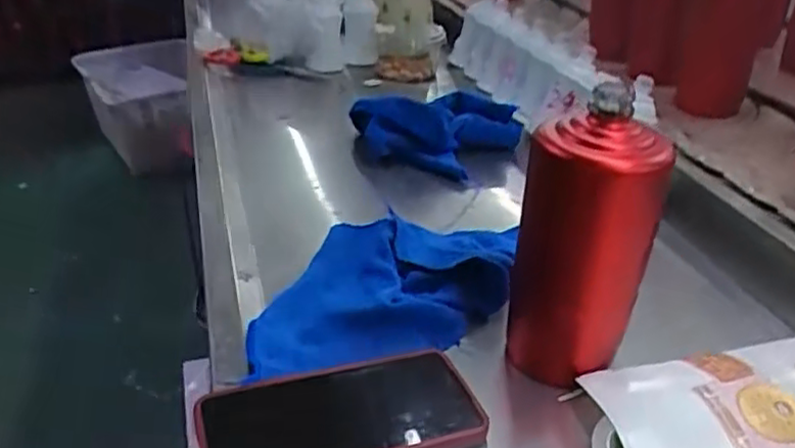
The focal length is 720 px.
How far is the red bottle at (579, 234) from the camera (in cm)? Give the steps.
Opposite edges: (612, 81), (568, 387)
Actual size ≈ 19.8 cm
Size in the image = √((612 − 568)² + (387 − 81)²) = 309 px
Distance = focal length × actual size / size in the image = 720 × 19.8 / 309 = 46.1 cm
